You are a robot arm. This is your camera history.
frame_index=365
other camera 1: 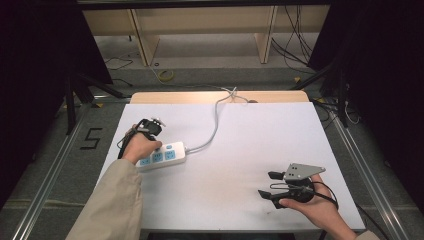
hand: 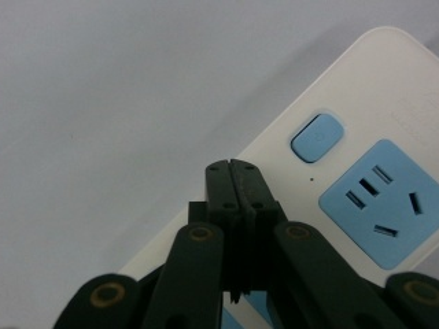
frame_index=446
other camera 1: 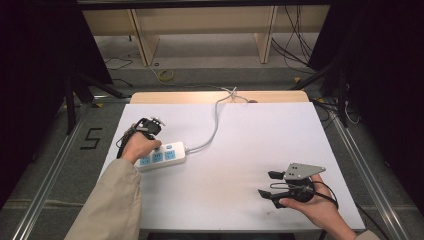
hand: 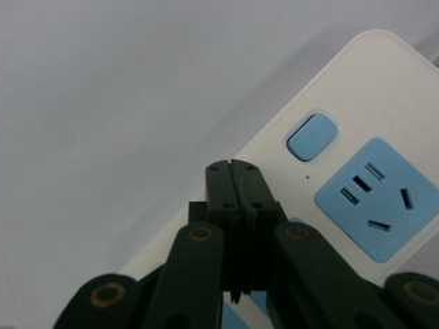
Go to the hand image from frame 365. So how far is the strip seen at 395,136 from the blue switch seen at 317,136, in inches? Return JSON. {"estimate_in": 1.1}
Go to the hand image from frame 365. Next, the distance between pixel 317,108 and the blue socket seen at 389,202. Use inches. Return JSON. {"estimate_in": 1.6}
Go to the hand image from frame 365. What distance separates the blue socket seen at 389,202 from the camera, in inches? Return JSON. {"estimate_in": 4.2}
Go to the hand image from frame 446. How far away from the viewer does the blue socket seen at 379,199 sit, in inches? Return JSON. {"estimate_in": 4.4}
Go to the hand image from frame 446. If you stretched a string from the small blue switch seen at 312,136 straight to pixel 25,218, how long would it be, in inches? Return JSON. {"estimate_in": 5.9}
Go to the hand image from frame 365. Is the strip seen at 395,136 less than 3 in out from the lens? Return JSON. {"estimate": false}
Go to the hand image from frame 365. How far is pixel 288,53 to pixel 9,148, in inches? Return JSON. {"estimate_in": 6.1}
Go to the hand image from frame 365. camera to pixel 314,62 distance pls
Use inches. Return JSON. {"estimate_in": 5.7}
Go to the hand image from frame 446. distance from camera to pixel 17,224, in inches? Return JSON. {"estimate_in": 6.1}
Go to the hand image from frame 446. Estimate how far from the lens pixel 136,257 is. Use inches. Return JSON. {"estimate_in": 4.7}
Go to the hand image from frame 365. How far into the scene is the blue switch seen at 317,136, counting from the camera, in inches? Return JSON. {"estimate_in": 4.3}
